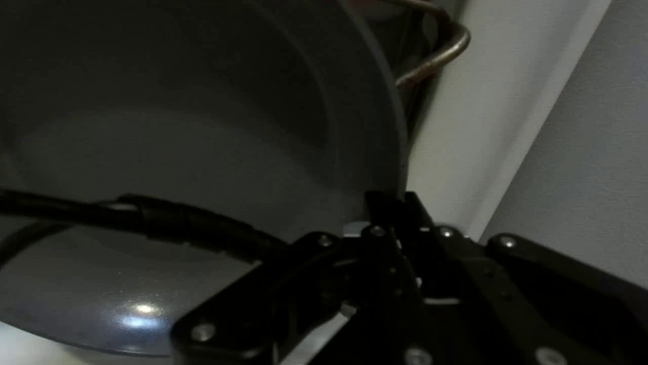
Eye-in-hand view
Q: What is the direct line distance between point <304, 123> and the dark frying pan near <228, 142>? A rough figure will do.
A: 4 cm or so.
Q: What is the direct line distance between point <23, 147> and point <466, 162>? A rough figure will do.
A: 25 cm or so.
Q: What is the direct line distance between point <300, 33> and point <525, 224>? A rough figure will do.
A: 23 cm or so.
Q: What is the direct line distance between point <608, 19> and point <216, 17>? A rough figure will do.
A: 22 cm or so.
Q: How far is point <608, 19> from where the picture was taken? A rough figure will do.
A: I'd estimate 21 cm.
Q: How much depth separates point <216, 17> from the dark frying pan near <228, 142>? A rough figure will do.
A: 3 cm.
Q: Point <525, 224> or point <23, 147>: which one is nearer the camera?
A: I'd say point <23, 147>.
